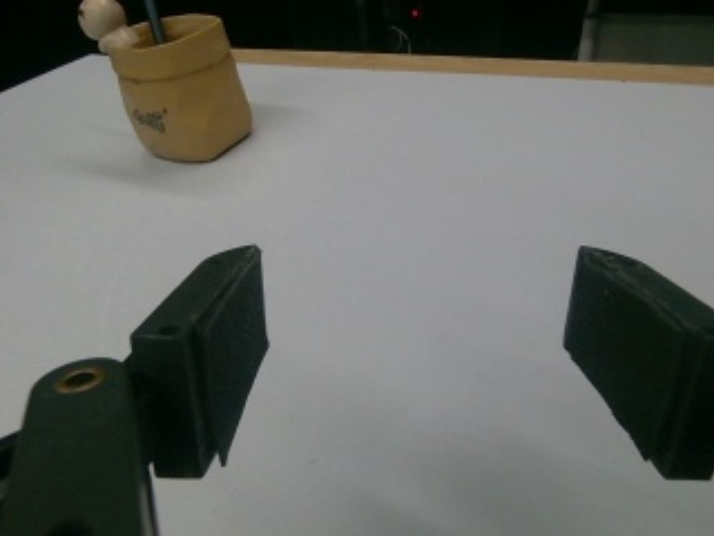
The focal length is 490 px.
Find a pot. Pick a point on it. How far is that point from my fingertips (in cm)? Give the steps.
Where the fingertips would meet: at (416, 296), depth ≈ 11.2 cm
Pot: at (181, 88), depth ≈ 29.5 cm
Ahead = object depth − fingertip depth = 29.5 − 11.2 = 18.3 cm
Right of the fingertips ≈ -12.9 cm
Down from the fingertips ≈ -11.6 cm
Total distance = √(ahead² + right² + down²) = √(18.3² + (-12.9)² + (-11.6)²) = 25.2 cm
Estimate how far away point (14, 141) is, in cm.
40.4
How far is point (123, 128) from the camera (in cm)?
39.7
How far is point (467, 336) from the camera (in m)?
0.184
